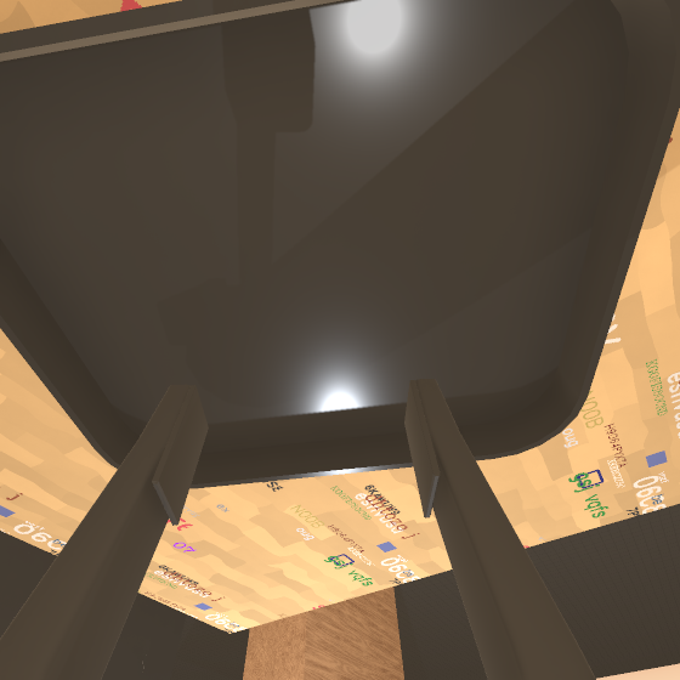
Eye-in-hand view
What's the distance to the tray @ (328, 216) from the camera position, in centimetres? 20.4 cm
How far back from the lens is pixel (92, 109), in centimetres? 17.4 cm
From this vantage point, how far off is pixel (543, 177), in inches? 7.7 in
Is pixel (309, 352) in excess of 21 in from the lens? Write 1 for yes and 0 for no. 0
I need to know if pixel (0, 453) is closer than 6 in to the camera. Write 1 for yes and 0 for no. 0
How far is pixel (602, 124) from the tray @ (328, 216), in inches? 5.2 in
